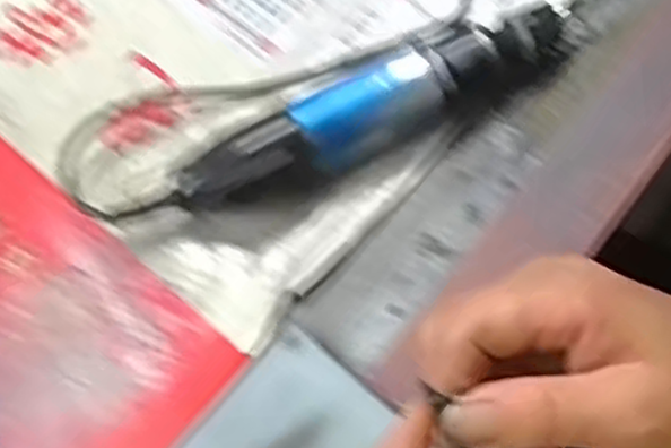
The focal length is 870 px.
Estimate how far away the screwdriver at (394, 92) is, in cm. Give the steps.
Edge pixels: (183, 205), (563, 16)
Physical size across the line of sight ≈ 21.5 cm
Size in the image = sqrt((563 - 183)^2 + (205 - 16)^2) = 424 px
Depth = focal length * physical size / size in the image = 870 * 21.5 / 424 = 44.1 cm
